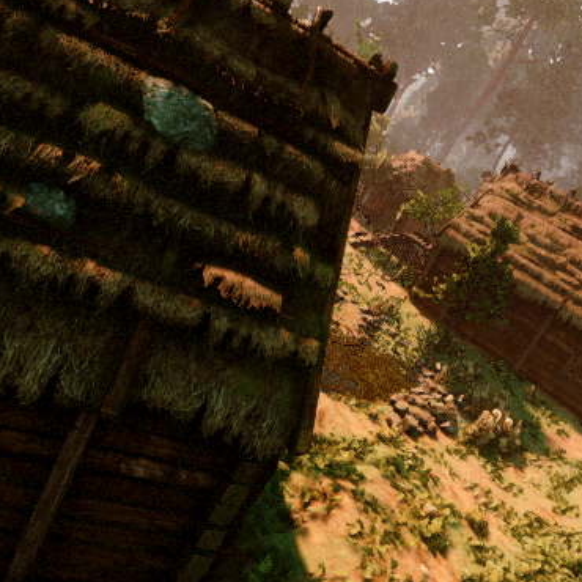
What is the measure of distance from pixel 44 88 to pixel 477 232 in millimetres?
19602

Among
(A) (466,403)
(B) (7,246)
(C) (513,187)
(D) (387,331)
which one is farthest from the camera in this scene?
(C) (513,187)

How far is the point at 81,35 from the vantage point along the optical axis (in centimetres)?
660

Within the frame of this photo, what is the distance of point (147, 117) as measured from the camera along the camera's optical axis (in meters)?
6.32

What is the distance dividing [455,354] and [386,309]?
3.53m

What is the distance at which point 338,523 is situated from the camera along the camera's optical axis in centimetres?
971

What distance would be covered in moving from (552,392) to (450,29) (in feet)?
230

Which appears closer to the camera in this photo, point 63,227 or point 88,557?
point 63,227

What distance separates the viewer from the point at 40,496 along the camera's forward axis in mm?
6532

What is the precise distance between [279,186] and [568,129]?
8075cm

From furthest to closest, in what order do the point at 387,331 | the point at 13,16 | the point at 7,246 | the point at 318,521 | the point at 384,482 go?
1. the point at 387,331
2. the point at 384,482
3. the point at 318,521
4. the point at 13,16
5. the point at 7,246

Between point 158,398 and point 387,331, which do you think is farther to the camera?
point 387,331

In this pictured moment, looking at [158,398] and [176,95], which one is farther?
[176,95]

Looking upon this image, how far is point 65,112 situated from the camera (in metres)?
6.24

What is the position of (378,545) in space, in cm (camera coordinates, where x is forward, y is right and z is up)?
(941, 167, -461)

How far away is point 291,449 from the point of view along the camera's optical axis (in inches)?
238

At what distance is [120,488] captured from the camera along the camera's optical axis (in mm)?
6734

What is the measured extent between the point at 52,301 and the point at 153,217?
139 cm

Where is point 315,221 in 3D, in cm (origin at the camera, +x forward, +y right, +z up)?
(701, 38, 100)

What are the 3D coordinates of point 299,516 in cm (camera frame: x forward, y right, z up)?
(950, 24, -405)

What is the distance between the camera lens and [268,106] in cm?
744

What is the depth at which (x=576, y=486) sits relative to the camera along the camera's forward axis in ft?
47.5

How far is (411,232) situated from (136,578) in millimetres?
35689
